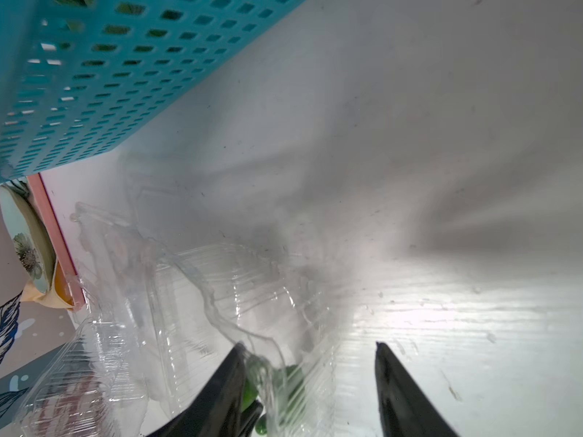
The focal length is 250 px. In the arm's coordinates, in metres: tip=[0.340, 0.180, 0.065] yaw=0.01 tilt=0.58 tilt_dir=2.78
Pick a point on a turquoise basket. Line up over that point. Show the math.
Turquoise basket: at (86, 66)
Spot straight below the gripper: (361, 290)
Gap right in the picture ≈ -0.092 m
Gap up in the picture ≈ 0.102 m
Picture right, in the arm's axes = (cos(yaw), sin(yaw)) = (cos(0.01), sin(0.01)) = (1.000, 0.010)
Picture up, in the arm's axes = (-sin(yaw), cos(yaw)) = (-0.010, 1.000)
Move = gap right × picture right + gap up × picture up = -0.092 × (1.000, 0.010) + 0.102 × (-0.010, 1.000) = (-0.093, 0.101) m
Goal = tip + move = (0.340, 0.180) + (-0.093, 0.101) = (0.247, 0.281) m
Distance to move = √((-0.093)² + 0.101²) = 0.137 m
Lined up to begin with (within 0.02 m)? 0.137 ≥ 0.02, so no
